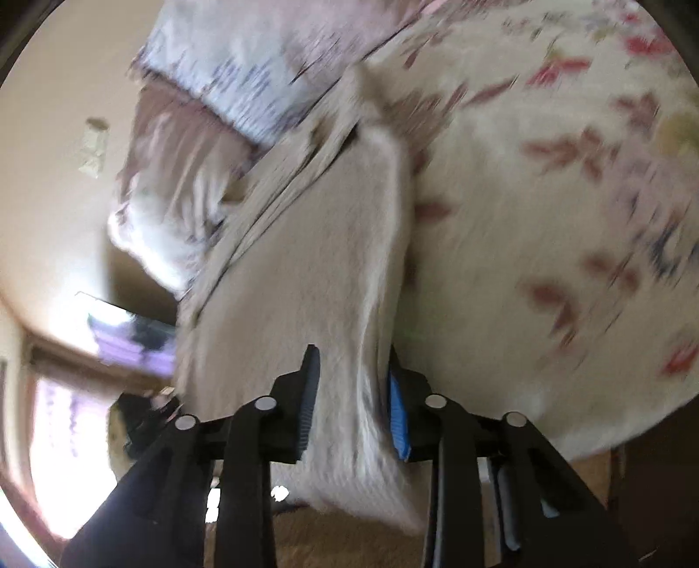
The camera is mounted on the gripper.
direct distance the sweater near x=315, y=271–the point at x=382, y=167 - 84 millimeters.
